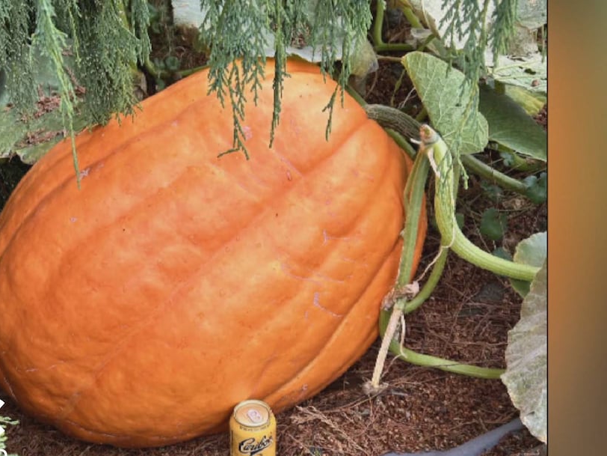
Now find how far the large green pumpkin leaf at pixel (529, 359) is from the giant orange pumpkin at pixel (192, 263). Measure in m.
0.491 m.
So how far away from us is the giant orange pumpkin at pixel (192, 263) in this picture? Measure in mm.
1309 mm.
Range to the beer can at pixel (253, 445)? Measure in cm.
132.2 cm.
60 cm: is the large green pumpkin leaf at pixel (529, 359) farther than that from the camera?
Yes.
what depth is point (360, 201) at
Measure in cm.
136.7 cm.
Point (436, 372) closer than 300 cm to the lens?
Yes.
